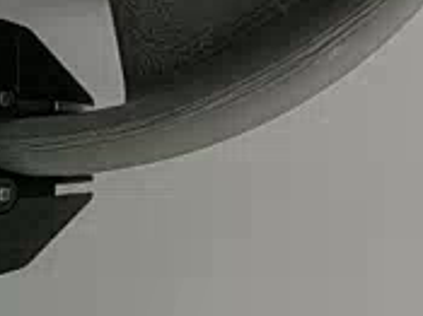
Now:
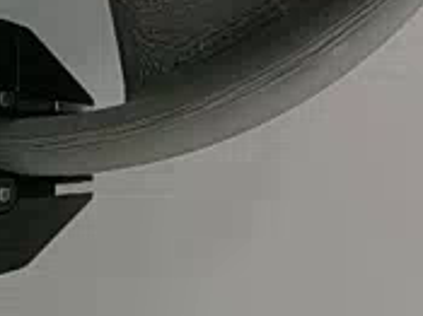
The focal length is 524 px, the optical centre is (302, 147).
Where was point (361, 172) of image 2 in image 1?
[319, 174]
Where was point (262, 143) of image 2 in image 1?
[245, 150]
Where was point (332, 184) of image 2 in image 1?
[296, 183]
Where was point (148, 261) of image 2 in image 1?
[157, 236]
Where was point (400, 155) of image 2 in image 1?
[348, 163]
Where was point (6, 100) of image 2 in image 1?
on the gripper
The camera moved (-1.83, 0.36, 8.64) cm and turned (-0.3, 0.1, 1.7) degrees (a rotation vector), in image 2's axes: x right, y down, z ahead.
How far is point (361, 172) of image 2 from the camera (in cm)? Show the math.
Match in image 1: (319, 174)
Lens distortion: small
With the camera's turn undone = (319, 174) rotated by (0.3, -0.1, -1.7) degrees = (319, 171)
Disparity in x = 319 - 361 = -42 px
Pixels from centre = 319 - 302 = 17 px
Depth = (focal length × move right - pixels from centre × move ahead) / disparity = (524 × (-1.83) - 17 × 8.64) / (-42) = (-958.92 - 146.88) / (-42) = -1105.8 / (-42) = 26.3 cm
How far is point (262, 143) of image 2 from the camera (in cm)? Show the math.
Match in image 1: (245, 150)
Lens distortion: small
With the camera's turn undone = (245, 150) rotated by (0.3, -0.1, -1.7) degrees = (244, 149)
Disparity in x = 244 - 262 = -18 px
Pixels from centre = 244 - 302 = -58 px
Depth = (focal length × move right - pixels from centre × move ahead) / disparity = (524 × (-1.83) - (-58) × 8.64) / (-18) = (-958.92 - (-501.12)) / (-18) = -457.8 / (-18) = 25.4 cm
